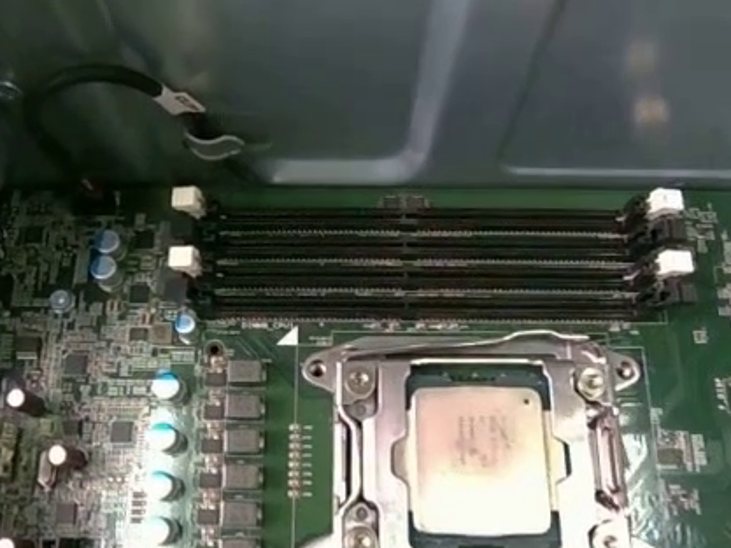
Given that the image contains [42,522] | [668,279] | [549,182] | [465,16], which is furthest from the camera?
[549,182]

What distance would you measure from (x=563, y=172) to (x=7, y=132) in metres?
0.170

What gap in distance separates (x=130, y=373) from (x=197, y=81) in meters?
0.089

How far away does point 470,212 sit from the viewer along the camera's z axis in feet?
0.754

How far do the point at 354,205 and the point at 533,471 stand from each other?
10.1cm

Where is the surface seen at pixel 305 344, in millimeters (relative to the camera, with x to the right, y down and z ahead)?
(-19, 22, 215)

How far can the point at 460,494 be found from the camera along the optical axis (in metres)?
0.193

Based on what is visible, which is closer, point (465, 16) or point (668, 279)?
point (465, 16)

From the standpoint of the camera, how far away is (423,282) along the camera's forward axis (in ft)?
0.724

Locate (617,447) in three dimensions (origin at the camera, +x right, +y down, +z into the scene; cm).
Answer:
(7.3, 5.1, 20.2)

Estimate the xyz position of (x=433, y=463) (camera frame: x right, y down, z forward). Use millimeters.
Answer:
(19, 54, 196)

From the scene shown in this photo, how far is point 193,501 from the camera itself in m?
0.195

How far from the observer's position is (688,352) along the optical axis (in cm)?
22.0

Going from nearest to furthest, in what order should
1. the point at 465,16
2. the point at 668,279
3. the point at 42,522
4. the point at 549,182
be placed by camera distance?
the point at 465,16, the point at 42,522, the point at 668,279, the point at 549,182

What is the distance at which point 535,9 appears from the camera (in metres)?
0.166

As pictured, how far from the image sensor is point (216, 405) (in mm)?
205

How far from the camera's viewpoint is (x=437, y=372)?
21.1 cm

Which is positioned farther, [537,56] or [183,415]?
[183,415]

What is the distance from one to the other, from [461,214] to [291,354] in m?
0.071

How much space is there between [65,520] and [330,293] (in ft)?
0.342

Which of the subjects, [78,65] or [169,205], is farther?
[169,205]

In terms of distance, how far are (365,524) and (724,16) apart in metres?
0.156

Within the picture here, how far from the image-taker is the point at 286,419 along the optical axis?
0.675 feet
